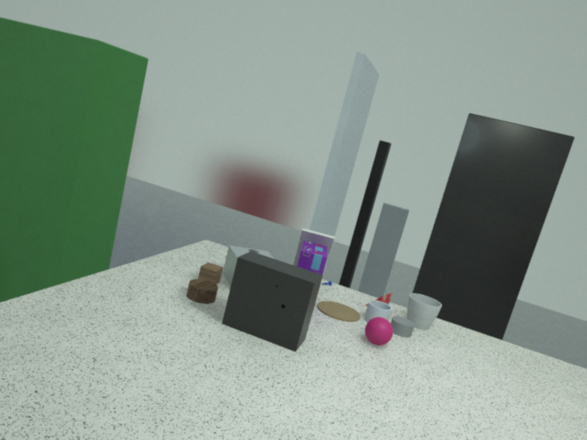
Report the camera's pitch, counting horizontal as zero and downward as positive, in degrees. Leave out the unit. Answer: 10
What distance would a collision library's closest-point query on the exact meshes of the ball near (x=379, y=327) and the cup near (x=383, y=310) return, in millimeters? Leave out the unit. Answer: 71
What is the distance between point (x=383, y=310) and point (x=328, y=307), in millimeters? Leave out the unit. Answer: 127
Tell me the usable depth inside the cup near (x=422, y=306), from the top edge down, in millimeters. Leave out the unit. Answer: 61
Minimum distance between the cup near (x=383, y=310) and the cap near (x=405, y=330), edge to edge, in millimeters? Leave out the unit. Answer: 6
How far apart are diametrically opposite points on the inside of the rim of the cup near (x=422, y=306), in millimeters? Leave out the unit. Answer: 73
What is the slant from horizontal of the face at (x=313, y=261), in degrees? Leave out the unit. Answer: 90
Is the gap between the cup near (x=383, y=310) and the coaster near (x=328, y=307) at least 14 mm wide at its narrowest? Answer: Nope.
